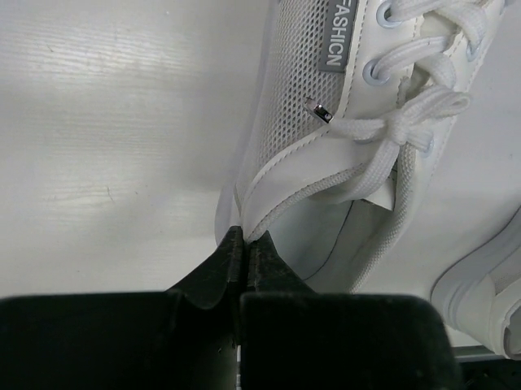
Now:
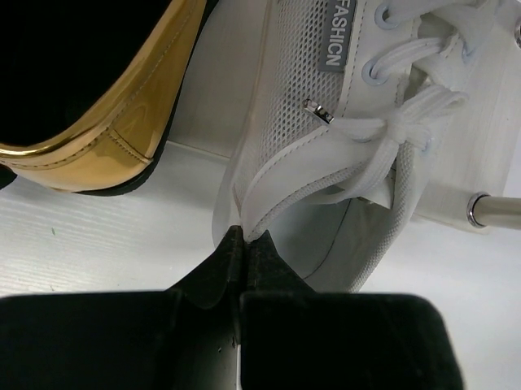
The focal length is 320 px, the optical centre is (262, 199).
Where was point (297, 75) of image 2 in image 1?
moved
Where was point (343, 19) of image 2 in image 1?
moved
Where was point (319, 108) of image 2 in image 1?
moved
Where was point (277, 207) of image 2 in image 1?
moved
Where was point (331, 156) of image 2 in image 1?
moved
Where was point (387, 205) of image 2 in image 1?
moved
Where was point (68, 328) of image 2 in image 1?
on the gripper
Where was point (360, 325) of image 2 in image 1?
on the gripper
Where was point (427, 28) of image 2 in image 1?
moved
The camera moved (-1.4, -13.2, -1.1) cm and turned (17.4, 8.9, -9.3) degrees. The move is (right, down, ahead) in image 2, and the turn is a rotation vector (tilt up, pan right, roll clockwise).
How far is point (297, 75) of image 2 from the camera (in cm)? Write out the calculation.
Same point in image 1: it moved, so can't triangulate
Depth: about 12.6 cm
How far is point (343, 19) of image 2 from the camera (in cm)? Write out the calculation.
Same point in image 1: it moved, so can't triangulate
Depth: about 11.9 cm
